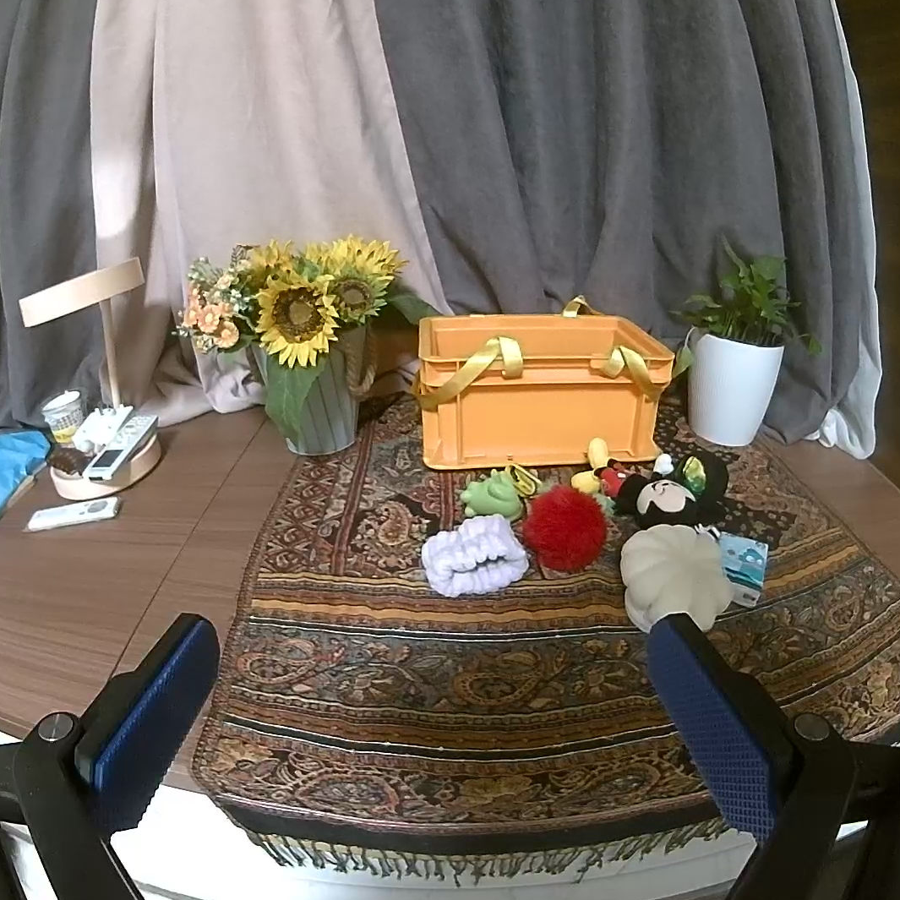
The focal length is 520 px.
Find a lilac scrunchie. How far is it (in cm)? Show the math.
Pixel: (473, 565)
Endpoints: (427, 580), (517, 539)
Size in pixels = √((517 − 427)² + (580 − 539)²) = 99 px
Physical size ≈ 8.3 cm
Distance from the camera = focal length × physical size / size in pixels = 520 × 8.3 / 99 = 43.6 cm
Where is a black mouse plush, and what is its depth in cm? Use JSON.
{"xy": [672, 492], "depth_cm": 47.5}
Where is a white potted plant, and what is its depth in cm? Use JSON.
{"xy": [735, 386], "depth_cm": 60.5}
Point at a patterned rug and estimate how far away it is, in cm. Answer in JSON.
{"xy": [439, 682], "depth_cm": 36.3}
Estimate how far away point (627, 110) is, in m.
0.528
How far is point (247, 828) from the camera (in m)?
0.281
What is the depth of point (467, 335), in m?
0.707
